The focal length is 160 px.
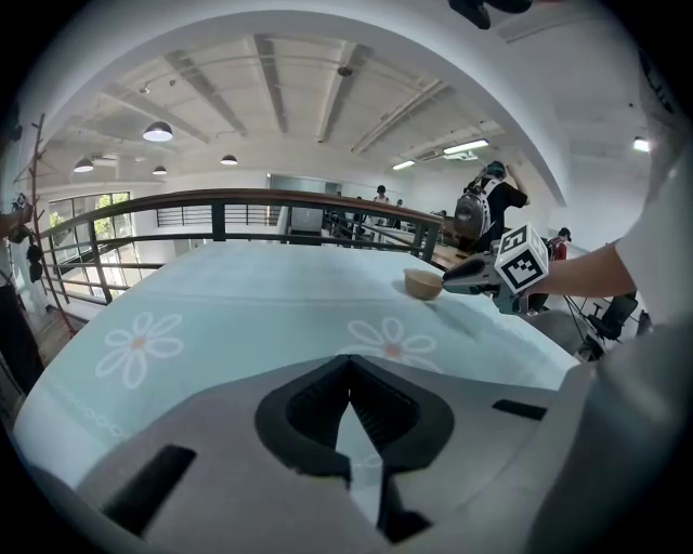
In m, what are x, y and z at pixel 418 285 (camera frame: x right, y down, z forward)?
(0.168, 0.024, 0.366)

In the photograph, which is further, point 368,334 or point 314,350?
point 368,334

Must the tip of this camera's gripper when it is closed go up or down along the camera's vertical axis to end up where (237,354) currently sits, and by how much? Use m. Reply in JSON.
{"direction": "down", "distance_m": 0.047}

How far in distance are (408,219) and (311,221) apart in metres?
6.201

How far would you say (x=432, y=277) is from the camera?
419 millimetres

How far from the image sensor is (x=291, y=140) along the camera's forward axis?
4.302 m

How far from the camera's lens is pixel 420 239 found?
1.146 meters

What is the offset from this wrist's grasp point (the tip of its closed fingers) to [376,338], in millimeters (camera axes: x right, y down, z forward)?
(38, 45, 131)

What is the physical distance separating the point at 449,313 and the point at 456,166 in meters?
5.854

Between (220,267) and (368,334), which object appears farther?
(220,267)

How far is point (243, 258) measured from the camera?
47.4 cm

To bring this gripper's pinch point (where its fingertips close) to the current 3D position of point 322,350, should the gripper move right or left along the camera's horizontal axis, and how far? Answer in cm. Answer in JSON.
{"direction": "left", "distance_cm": 4.1}

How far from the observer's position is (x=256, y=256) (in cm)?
49.8

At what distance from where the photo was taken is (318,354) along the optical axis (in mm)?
199

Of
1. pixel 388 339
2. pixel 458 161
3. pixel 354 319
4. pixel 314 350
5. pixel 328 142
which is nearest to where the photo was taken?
pixel 314 350

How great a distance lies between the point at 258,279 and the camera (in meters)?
0.358

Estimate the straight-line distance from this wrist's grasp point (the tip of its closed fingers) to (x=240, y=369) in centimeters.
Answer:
14.9

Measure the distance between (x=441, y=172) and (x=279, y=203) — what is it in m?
5.940

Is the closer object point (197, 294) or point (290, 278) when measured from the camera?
point (197, 294)

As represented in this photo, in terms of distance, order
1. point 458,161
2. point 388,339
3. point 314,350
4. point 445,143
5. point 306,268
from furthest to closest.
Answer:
1. point 458,161
2. point 445,143
3. point 306,268
4. point 388,339
5. point 314,350

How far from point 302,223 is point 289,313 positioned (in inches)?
268.36

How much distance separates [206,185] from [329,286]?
6.912 meters

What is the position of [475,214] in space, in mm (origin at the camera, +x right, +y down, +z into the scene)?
(1170, -548, 1209)

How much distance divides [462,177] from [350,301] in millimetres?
5653

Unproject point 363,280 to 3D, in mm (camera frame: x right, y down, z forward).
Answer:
(44, 16, 438)

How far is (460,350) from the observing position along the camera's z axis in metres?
0.227

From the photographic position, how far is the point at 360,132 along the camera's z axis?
4136mm
